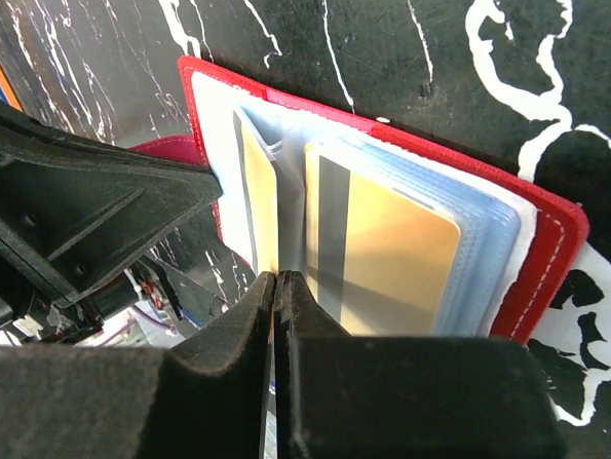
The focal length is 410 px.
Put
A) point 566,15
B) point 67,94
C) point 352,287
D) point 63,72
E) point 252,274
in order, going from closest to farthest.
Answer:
point 566,15 < point 352,287 < point 252,274 < point 63,72 < point 67,94

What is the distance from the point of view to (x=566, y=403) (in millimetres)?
32

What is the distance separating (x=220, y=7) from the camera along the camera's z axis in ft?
0.463

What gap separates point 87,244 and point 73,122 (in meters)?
0.268

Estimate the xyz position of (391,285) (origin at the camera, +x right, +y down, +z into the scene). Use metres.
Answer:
(0.026, 0.017, 0.122)

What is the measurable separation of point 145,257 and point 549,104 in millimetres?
428

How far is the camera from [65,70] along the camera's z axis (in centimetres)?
31.9

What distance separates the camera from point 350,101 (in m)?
0.118

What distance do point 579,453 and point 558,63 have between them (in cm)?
7.2

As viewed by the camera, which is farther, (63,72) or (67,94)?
(67,94)

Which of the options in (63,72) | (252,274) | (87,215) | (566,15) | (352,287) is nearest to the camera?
(566,15)

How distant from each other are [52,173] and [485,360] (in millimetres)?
173

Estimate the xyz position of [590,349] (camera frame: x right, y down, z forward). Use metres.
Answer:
(0.070, 0.030, 0.099)

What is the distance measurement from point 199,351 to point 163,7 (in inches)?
6.05

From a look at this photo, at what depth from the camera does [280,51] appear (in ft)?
0.425

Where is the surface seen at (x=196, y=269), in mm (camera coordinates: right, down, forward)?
(-85, 31, 312)

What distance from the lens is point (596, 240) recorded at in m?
0.086

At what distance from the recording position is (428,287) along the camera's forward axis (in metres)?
0.110

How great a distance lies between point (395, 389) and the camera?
3.2cm

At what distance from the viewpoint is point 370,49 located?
105 millimetres

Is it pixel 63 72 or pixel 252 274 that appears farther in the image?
pixel 63 72

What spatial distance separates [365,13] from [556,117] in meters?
0.052

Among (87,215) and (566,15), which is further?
(87,215)
